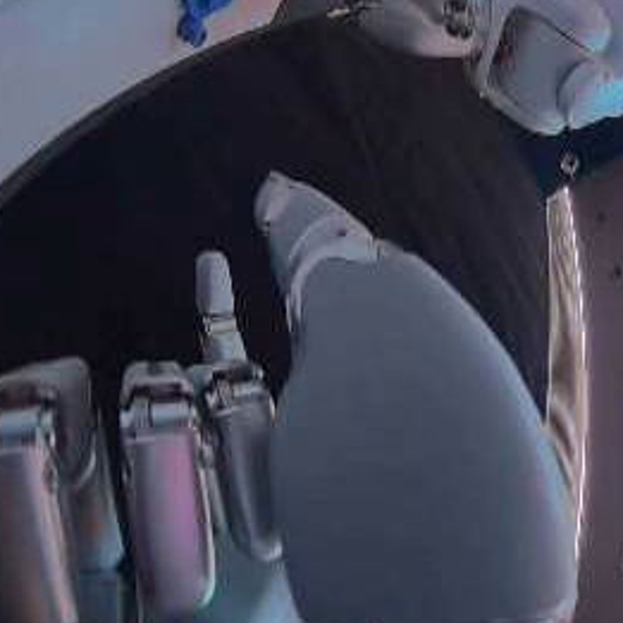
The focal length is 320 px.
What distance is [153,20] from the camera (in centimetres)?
18.9

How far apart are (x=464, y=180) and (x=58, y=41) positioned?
1.527 meters

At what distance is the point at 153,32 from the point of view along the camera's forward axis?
7.86 inches

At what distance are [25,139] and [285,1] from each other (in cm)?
32.1

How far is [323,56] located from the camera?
0.944 m

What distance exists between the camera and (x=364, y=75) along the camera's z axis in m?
1.063

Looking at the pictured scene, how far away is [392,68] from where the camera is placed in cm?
121.0

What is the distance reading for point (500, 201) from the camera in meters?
1.569

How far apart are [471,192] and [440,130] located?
26.9 cm

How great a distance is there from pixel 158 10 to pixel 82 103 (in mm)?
80

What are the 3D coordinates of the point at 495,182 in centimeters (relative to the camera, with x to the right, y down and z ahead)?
(103.0, -58.7, 159.8)

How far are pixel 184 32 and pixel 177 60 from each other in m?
0.045

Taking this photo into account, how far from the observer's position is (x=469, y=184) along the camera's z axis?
1.367 meters

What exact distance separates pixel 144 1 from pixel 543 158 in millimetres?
3048

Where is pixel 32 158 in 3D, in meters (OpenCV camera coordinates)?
(-0.202, -0.093, 0.172)

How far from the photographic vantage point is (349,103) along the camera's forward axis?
0.961 m

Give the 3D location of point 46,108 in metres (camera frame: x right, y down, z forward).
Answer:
(-0.175, -0.112, 0.156)

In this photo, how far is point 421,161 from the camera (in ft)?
3.754
